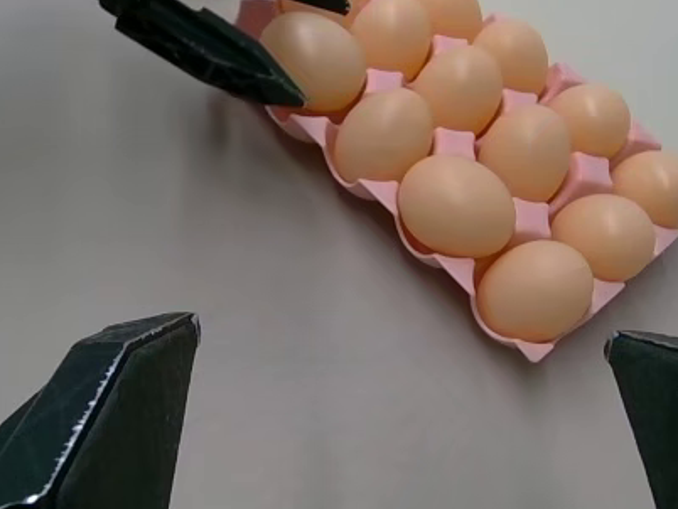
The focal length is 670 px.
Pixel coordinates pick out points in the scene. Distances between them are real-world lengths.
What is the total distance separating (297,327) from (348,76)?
114mm

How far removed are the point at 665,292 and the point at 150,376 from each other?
0.286 m

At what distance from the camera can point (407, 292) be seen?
292 millimetres

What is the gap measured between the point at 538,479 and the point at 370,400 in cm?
7.1

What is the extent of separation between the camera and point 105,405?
0.066m

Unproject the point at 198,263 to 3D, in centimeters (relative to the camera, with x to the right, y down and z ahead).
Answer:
(-6.0, 0.4, 28.8)

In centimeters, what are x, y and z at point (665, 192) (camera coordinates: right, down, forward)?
(14.2, -2.7, 28.8)

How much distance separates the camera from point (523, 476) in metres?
0.248

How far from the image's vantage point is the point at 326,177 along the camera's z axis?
325 mm

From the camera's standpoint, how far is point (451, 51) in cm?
31.0

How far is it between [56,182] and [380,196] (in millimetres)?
145

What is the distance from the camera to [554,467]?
0.252m

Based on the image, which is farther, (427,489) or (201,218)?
(201,218)

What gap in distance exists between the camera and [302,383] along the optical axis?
0.260 meters

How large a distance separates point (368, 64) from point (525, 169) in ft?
0.303

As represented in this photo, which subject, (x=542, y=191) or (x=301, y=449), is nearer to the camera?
(x=301, y=449)

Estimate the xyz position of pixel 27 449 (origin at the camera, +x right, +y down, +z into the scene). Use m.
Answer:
(-0.029, 0.018, 0.061)

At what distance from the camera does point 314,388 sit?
260 mm

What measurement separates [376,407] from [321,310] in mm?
48

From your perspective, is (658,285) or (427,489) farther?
(658,285)

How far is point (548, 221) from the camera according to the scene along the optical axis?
0.957 feet
